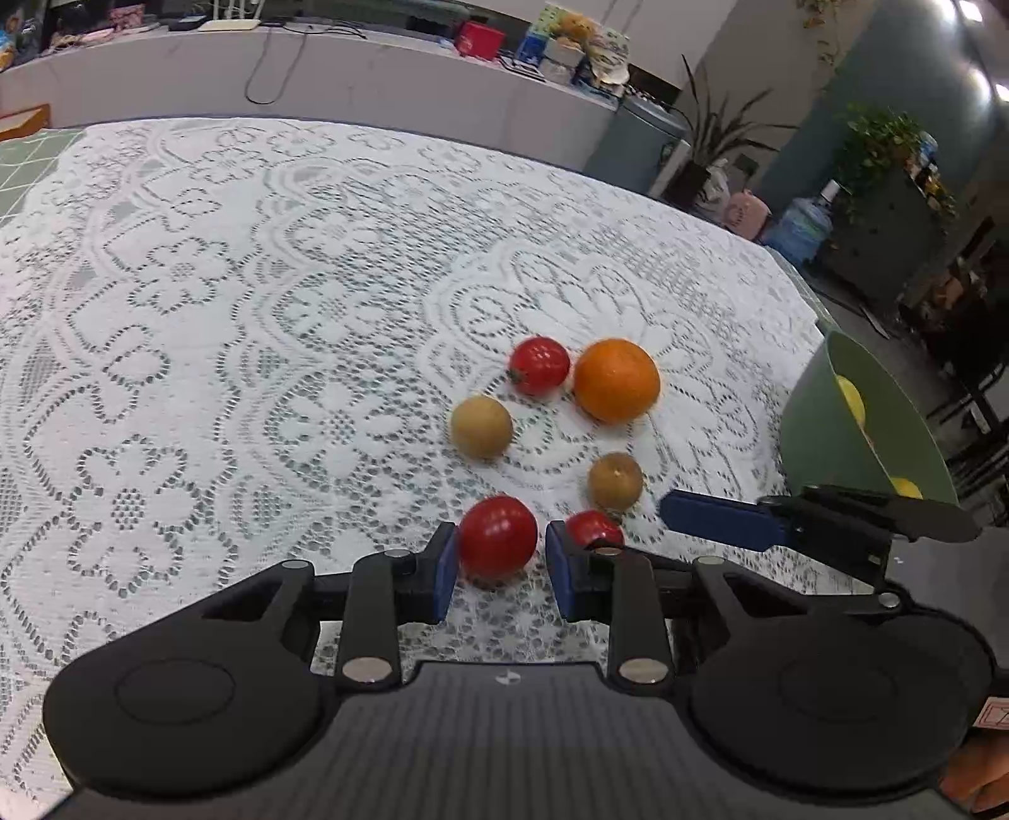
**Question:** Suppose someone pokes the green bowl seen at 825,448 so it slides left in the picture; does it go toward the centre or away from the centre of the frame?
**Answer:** toward the centre

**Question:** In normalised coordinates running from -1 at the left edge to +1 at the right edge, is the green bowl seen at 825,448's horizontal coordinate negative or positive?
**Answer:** positive

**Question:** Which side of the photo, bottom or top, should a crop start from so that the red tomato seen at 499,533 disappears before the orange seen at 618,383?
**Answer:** bottom

